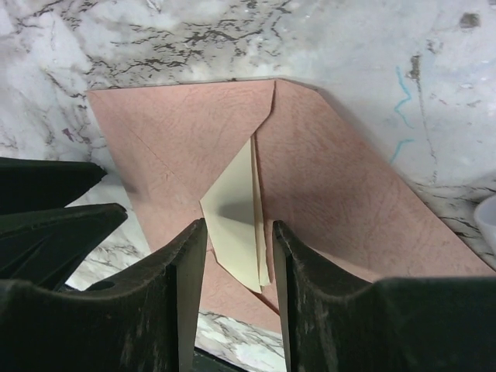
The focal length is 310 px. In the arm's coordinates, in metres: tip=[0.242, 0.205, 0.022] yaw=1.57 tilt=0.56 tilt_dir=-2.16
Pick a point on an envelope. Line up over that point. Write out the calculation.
Envelope: pixel (174, 137)
Spot straight below the gripper: (245, 219)
Offset right in the image ≈ -0.038 m
Offset up in the image ≈ 0.038 m
Image right, in the arm's axes = (cos(yaw), sin(yaw)) = (cos(1.57), sin(1.57)) = (0.001, 1.000)
Image up, in the arm's axes = (-sin(yaw), cos(yaw)) = (-1.000, 0.001)
Move = offset right * image right + offset up * image up = -0.038 * (0.001, 1.000) + 0.038 * (-1.000, 0.001) = (-0.038, -0.038) m
New position = tip + move = (0.242, 0.205) + (-0.038, -0.038) = (0.204, 0.167) m
Length of the move = sqrt((-0.038)^2 + (-0.038)^2) = 0.054 m
Lined up already (within 0.02 m)? 0.054 >= 0.02, so no
